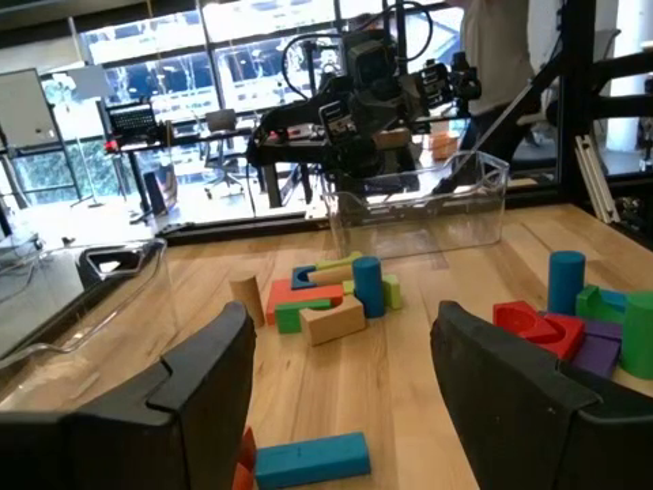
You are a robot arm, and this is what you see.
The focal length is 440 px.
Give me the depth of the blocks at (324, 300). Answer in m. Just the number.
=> 0.44
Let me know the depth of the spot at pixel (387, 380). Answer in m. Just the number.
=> 0.35
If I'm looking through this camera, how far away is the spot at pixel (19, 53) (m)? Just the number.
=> 3.24
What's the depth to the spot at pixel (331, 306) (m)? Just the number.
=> 0.44
